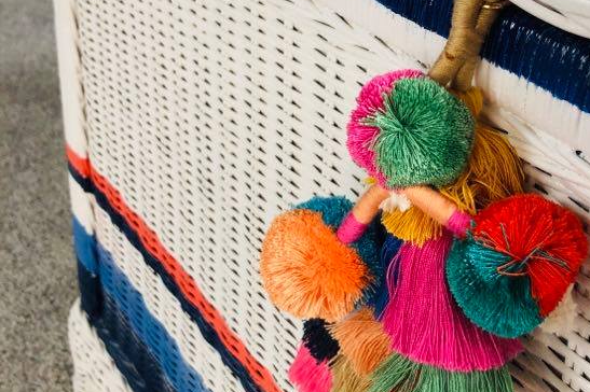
Given pixel [268, 145] and the colorful tassel at pixel [421, 305], the farther one from the lens is pixel [268, 145].
From the red pom pom at pixel [535, 243] to the orange pom pom at pixel [311, 267] it is 103 millimetres.
From the viewpoint of this photo, the red pom pom at pixel [535, 243] is 470 millimetres away.
Seen from the camera, pixel [231, 63] lies at a depth of 710 millimetres.
The distance from the camera to the orange pom pom at pixel [311, 267] is 527 millimetres.
The distance from the camera to pixel [575, 68] is 468 millimetres.
In camera coordinates, pixel [439, 298] has a depth of 498 millimetres.
